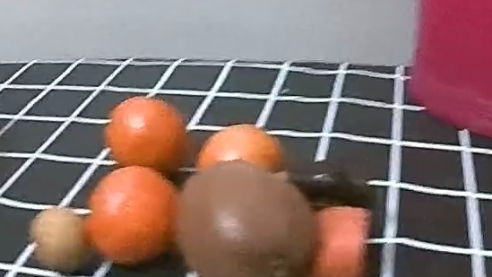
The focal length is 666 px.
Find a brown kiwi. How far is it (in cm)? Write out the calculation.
Location: (247, 229)
Edge pixels: (174, 213), (313, 252)
Size in the image = √((313 - 174)² + (252 - 213)²) = 144 px
True size ≈ 5.5 cm
Depth = focal length · true size / size in the image = 666 · 5.5 / 144 = 25.4 cm
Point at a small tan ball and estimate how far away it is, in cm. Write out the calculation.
Location: (61, 239)
Edge pixels: (52, 207), (67, 273)
Size in the image = √((67 - 52)² + (273 - 207)²) = 68 px
True size ≈ 2.9 cm
Depth = focal length · true size / size in the image = 666 · 2.9 / 68 = 28.4 cm
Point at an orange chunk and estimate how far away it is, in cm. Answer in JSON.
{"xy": [341, 247], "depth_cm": 24.7}
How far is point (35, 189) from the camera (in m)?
0.338
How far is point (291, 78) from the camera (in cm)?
43.7
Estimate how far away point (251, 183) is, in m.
0.248
